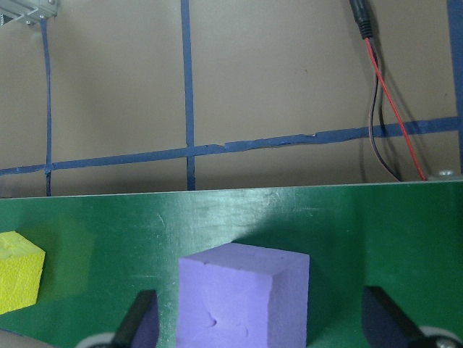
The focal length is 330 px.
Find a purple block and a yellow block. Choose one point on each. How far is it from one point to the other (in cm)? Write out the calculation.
Purple block: at (242, 305), depth ~ 16.5 cm
Yellow block: at (16, 272), depth ~ 31.7 cm
Gap in the image plane ~ 21.3 cm
Depth gap = 31.7 - 16.5 = 15.2 cm
Distance = sqrt(gap in the image plane**2 + depth gap**2) = sqrt(21.3**2 + 15.2**2) = 26.2 cm
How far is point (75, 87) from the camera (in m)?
0.43
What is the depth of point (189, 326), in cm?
18.3
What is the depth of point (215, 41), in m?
0.33
